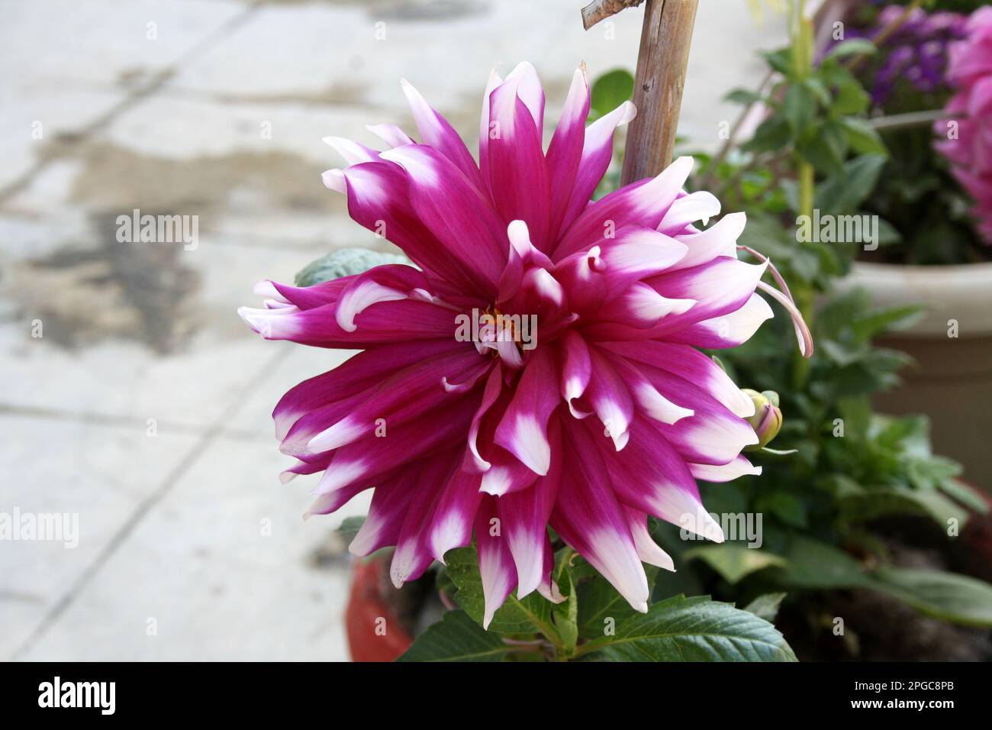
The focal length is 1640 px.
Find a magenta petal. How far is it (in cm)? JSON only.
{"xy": [597, 518], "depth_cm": 48.6}
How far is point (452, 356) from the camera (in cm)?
50.8
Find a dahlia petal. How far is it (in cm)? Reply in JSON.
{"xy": [365, 324], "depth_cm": 49.1}
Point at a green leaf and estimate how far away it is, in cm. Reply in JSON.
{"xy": [691, 636], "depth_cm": 54.8}
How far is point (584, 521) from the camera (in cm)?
48.8
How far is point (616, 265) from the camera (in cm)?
47.8
